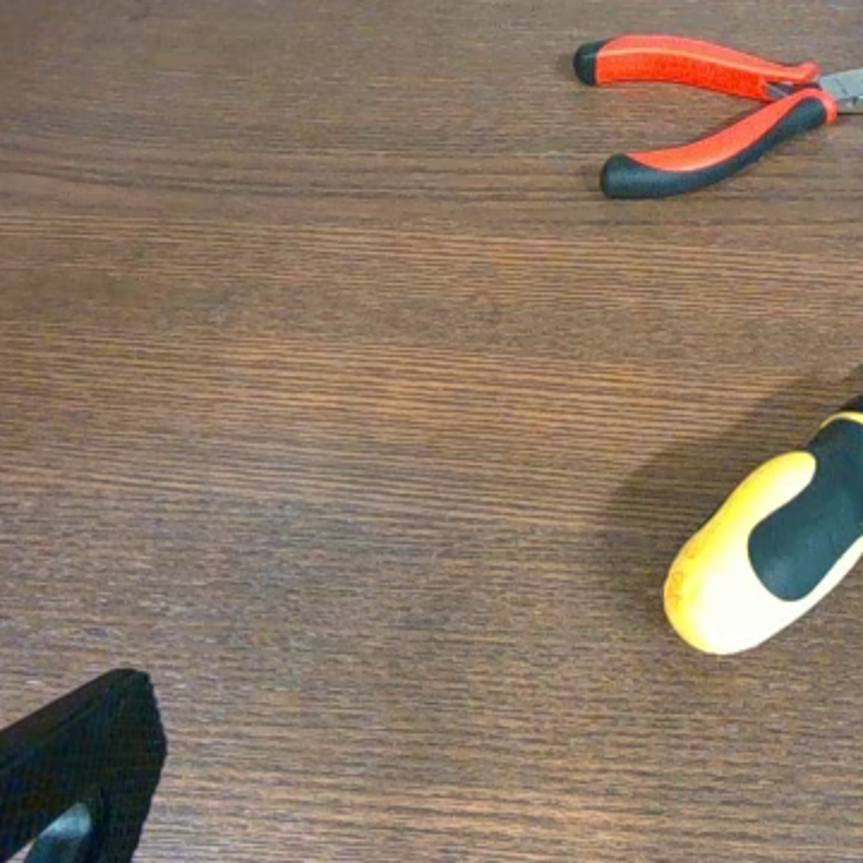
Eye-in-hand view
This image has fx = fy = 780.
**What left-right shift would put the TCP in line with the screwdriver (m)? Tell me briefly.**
Best guess: 0.053 m right.

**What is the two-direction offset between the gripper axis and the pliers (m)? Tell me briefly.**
That's 0.090 m right and 0.060 m up.

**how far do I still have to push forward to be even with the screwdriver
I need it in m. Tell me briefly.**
About 0.066 m, forward only.

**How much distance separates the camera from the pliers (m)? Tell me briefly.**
About 0.252 m.

